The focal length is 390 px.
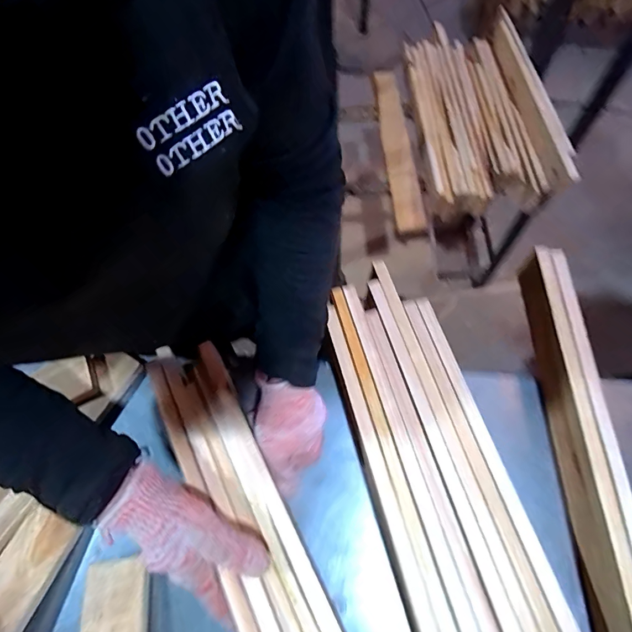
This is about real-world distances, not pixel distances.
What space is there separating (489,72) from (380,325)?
2.801 ft

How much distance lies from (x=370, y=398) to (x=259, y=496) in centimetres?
14.4

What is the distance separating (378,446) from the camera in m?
0.387

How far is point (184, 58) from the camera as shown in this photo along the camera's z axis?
0.156 meters

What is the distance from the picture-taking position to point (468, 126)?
34.29 inches

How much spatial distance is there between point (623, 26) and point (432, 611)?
210.0 centimetres

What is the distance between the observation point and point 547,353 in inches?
17.32

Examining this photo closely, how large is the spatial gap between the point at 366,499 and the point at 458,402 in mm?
145

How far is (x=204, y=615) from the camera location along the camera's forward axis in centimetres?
38.6

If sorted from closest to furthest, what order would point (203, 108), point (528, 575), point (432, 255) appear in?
point (203, 108) → point (528, 575) → point (432, 255)

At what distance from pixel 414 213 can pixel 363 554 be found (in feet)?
2.069

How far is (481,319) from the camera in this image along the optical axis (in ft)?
4.260

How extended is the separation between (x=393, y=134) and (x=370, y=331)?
2.182ft

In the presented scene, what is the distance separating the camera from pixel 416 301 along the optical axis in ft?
1.481

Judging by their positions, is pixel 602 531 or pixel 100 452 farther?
pixel 602 531

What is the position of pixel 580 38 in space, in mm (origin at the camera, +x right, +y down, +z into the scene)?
(1127, -1180, 1663)

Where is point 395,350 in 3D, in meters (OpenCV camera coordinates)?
(0.087, 0.038, 0.429)

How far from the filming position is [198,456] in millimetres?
387

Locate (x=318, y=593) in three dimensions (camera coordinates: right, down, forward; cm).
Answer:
(0.3, 23.8, 33.5)

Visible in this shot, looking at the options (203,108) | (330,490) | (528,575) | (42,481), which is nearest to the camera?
(203,108)

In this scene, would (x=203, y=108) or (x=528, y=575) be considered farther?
(x=528, y=575)

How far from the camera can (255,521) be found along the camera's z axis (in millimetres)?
361
